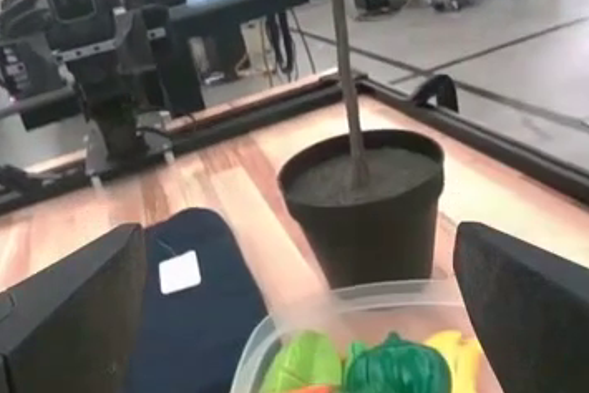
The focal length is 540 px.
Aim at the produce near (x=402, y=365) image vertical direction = down
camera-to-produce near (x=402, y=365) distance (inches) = 10.0
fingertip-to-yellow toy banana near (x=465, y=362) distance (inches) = 9.8
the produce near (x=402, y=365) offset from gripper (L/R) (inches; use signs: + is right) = +2.4
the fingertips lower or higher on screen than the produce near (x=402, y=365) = higher
